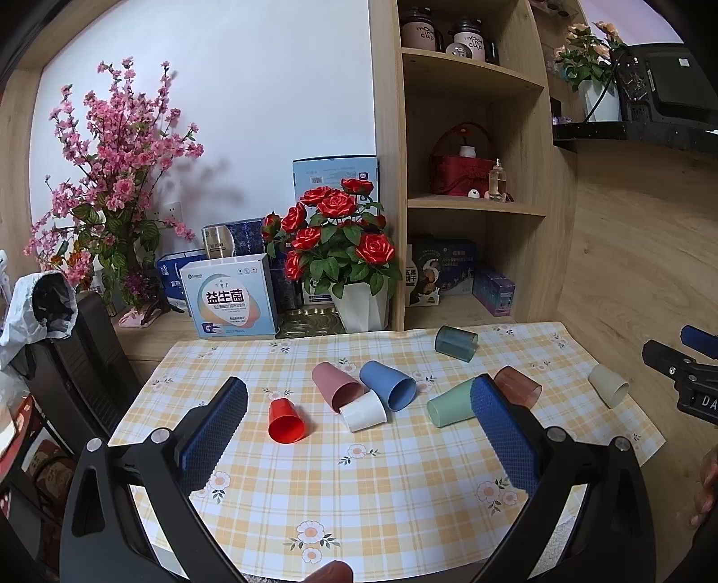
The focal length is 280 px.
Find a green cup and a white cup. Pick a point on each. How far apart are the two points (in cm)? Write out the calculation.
Green cup: pixel (449, 407), depth ~ 43.6 cm
White cup: pixel (365, 411), depth ~ 44.3 cm
Gap in the image plane ~ 14.8 cm
Depth gap = 44.3 - 43.6 = 0.7 cm
Straight-line distance = sqrt(gap in the image plane**2 + depth gap**2) = sqrt(14.8**2 + 0.7**2) = 14.8 cm
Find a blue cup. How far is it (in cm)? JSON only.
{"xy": [392, 385], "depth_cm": 47.3}
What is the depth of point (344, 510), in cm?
31.5
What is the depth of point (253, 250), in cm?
81.9
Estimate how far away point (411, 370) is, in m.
0.613
